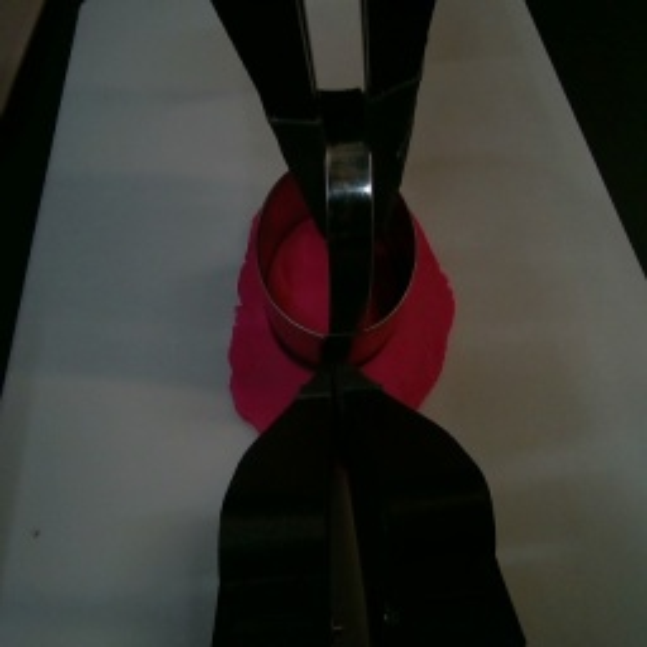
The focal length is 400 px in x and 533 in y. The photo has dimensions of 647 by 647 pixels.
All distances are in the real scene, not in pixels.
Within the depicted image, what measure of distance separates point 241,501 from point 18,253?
145 millimetres

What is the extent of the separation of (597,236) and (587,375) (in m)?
0.05

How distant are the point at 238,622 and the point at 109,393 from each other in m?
0.10

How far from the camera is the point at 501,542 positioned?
12.4 centimetres

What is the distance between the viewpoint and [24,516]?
0.13 metres

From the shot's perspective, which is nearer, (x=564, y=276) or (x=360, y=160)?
(x=360, y=160)

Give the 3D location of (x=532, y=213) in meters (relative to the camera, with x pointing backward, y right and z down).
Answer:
(-0.163, 0.087, -0.035)

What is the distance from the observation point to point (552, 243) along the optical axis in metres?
0.16

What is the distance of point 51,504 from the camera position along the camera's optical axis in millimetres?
128

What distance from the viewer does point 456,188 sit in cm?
16.7

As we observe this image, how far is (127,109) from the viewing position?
182 millimetres

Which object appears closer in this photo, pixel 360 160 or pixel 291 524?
pixel 291 524

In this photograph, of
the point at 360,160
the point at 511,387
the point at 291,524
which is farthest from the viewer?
the point at 511,387

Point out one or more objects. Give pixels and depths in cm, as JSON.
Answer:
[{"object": "white cutting board", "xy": [104, 382], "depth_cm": 14.2}]

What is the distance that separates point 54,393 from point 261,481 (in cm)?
10.5

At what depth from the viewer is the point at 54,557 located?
12.4 centimetres

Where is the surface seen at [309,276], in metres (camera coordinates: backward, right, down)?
(-0.143, -0.005, -0.013)

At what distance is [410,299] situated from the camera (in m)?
0.14
